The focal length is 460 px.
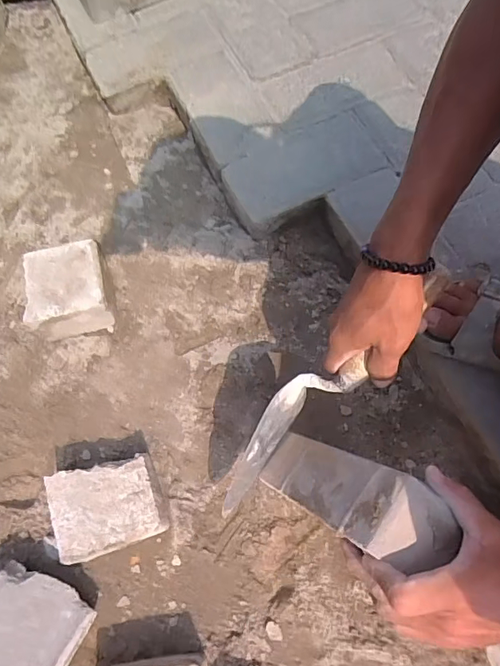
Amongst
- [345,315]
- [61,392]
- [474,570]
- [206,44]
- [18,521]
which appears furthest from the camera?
[206,44]

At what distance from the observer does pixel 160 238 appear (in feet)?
2.23

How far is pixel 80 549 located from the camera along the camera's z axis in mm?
453

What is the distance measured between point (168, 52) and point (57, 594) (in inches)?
29.59

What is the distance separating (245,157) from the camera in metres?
0.66

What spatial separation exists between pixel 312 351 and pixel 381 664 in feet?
1.16

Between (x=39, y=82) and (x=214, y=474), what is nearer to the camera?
(x=214, y=474)

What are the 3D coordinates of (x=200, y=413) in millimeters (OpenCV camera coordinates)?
(-61, 100, 570)

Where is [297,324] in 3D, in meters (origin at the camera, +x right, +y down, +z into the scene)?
(0.062, -0.010, 0.615)

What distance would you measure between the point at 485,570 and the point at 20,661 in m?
0.40

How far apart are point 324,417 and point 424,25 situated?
0.63 meters

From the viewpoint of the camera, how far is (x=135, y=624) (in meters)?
0.48

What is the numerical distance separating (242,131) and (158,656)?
0.66 metres

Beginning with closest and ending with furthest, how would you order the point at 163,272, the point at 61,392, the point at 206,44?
the point at 61,392 → the point at 163,272 → the point at 206,44

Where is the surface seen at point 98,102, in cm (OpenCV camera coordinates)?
(-24.4, -37.0, 76.8)

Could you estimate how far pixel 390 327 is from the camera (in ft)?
1.23

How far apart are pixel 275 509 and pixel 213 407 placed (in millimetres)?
142

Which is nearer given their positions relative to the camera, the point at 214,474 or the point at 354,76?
the point at 214,474

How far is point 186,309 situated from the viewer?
24.85 inches

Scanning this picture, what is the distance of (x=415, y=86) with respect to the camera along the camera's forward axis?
0.70m

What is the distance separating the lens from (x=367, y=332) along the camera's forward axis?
0.39m

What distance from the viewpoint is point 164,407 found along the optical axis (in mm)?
575

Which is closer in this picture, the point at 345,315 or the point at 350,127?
the point at 345,315
